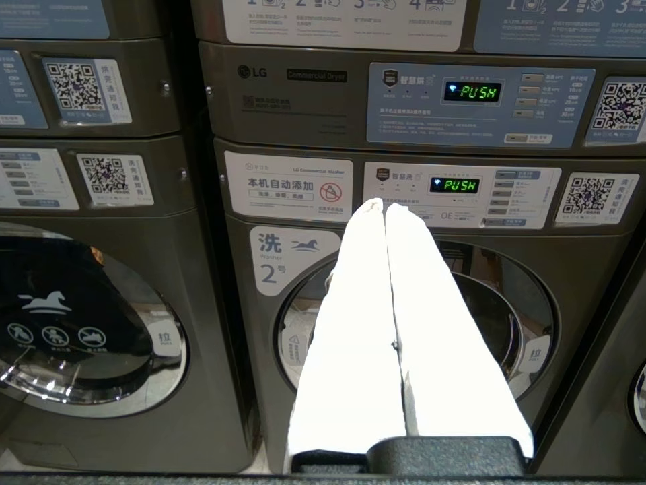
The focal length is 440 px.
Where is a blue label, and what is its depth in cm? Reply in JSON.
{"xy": [533, 27], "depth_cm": 51.5}
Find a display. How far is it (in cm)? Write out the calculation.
Pixel: (461, 91)
Endpoints: (445, 91), (499, 93)
Span in pixels = √((499 − 445)² + (93 − 91)²) = 54 px
Real span ≈ 6.9 cm
Depth = focal length × real span ÷ span in pixels = 440 × 6.9 ÷ 54 = 56.2 cm
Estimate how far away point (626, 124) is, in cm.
58.9
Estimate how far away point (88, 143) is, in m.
0.640
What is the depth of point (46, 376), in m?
0.984
